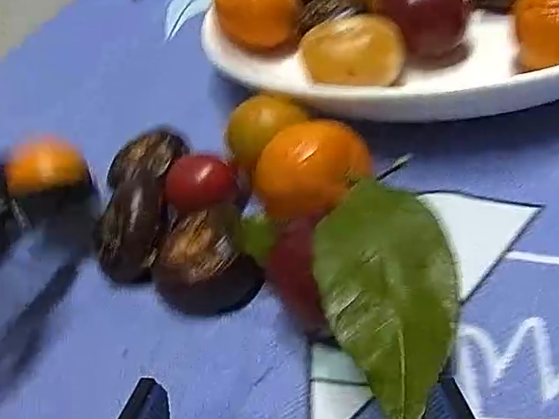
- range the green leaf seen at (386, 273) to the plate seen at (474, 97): 86 mm
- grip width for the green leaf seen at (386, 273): 32 mm
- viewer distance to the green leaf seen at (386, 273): 129 mm
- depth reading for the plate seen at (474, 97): 178 mm
